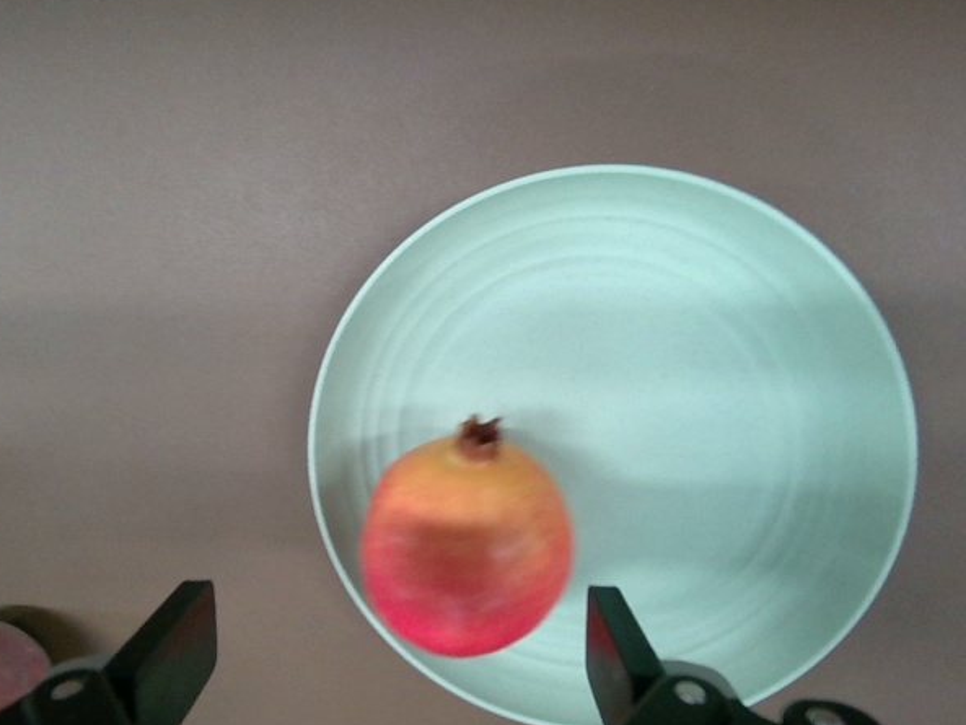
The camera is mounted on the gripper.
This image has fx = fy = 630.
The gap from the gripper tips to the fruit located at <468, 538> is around 5 cm.
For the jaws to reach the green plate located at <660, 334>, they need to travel 10 cm to the right, 6 cm up and 10 cm forward.
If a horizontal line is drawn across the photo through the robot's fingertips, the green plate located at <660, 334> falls above it.
